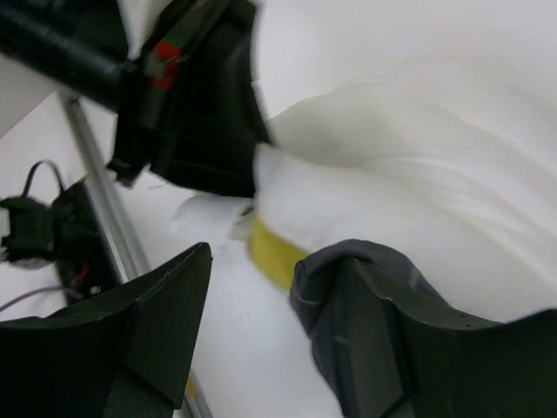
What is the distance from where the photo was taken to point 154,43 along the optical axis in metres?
0.122

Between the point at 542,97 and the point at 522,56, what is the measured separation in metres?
0.054

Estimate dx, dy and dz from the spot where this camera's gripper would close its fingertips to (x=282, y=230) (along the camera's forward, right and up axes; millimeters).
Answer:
(37, 4, 6)

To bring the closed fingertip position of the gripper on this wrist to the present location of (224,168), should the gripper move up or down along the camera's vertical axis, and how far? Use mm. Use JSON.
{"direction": "up", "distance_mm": 41}

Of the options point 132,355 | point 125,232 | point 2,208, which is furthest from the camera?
point 125,232

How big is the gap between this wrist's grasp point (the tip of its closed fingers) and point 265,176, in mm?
57

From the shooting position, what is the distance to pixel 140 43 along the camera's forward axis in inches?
4.75

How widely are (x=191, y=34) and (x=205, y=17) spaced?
0.011m

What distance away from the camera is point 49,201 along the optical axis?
582mm

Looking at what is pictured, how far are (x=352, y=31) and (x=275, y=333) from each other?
1.332 feet

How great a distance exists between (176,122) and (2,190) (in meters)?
0.668

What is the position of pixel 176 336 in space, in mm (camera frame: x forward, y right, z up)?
(105, -34, -40)

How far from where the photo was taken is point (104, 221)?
1.741 feet

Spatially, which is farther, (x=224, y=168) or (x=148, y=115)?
(x=224, y=168)

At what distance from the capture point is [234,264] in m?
0.458

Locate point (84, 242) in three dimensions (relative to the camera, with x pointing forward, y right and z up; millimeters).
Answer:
(512, -305, -54)

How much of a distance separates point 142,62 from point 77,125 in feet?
1.882

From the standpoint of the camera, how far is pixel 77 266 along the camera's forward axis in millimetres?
533

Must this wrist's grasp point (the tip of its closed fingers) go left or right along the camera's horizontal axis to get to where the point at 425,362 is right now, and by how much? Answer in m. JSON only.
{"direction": "right", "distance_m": 0.029}

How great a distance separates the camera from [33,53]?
14.2cm

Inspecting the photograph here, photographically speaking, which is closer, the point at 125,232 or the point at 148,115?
the point at 148,115

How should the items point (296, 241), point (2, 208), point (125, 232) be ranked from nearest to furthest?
1. point (296, 241)
2. point (2, 208)
3. point (125, 232)

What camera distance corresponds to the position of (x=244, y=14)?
0.144 metres

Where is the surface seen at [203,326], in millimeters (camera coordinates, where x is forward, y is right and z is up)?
(459, -112, -161)

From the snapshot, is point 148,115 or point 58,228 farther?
point 58,228

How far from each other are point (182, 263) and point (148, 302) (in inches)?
1.20

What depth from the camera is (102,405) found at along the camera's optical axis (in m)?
0.068
